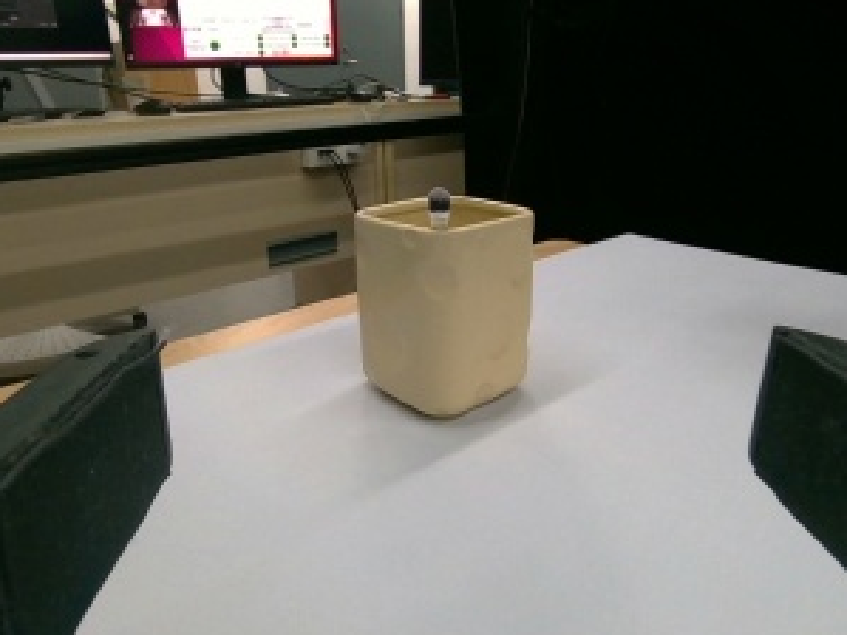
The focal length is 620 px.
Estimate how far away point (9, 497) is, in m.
0.058
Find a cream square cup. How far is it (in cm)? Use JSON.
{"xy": [443, 279], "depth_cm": 30.8}
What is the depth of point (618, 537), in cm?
25.2
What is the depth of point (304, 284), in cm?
218.9
